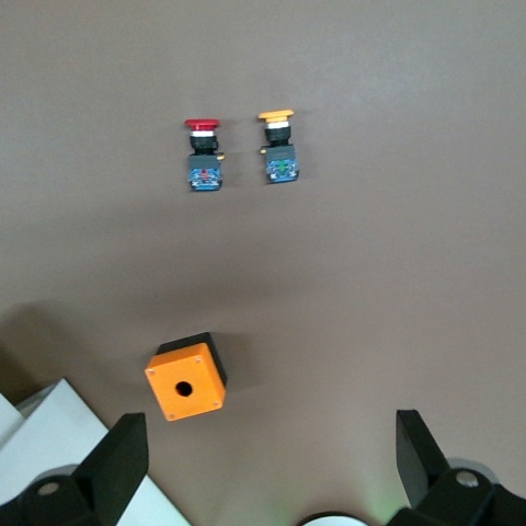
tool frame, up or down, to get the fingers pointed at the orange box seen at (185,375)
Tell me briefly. Shift down.
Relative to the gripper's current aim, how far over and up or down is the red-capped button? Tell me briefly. 3.6 inches to the left and 6.9 inches up, roughly.
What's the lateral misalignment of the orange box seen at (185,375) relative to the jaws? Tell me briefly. I'd say 4.8 inches to the left.
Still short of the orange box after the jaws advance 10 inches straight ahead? Yes.
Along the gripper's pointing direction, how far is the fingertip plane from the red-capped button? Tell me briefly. It's 12.4 inches.
